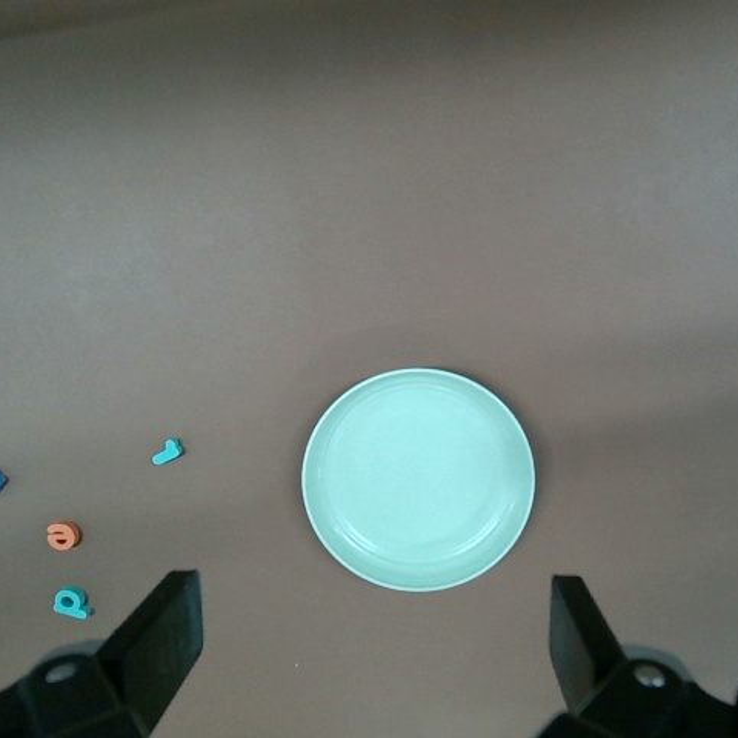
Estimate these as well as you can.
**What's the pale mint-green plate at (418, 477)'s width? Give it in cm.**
Roughly 19.8 centimetres.

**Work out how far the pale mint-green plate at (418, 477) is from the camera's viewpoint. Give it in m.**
It's roughly 0.527 metres from the lens.

